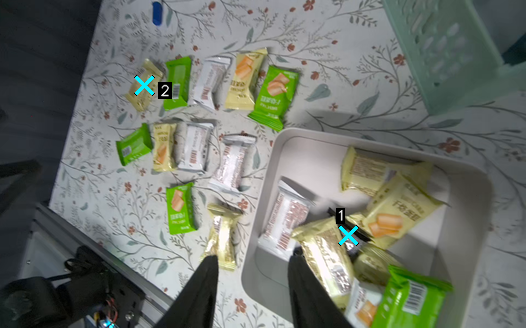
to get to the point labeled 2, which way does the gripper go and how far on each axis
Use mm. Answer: 214 left, 51 up and 309 forward
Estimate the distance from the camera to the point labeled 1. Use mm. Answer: 205
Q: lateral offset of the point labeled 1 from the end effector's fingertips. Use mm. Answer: 104 right
